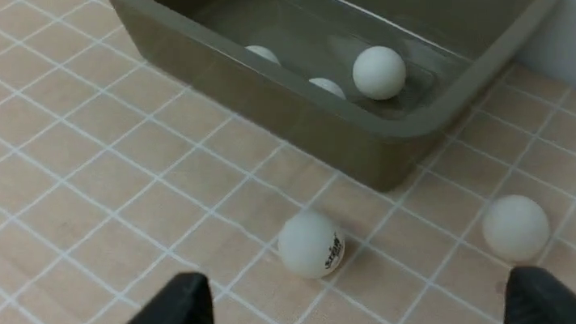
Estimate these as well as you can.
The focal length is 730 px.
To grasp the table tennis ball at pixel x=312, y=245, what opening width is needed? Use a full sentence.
The real width of the table tennis ball at pixel x=312, y=245 is roughly 0.04 meters.

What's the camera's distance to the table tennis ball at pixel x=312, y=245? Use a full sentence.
Seen from the camera, the table tennis ball at pixel x=312, y=245 lies at a depth of 0.42 meters.

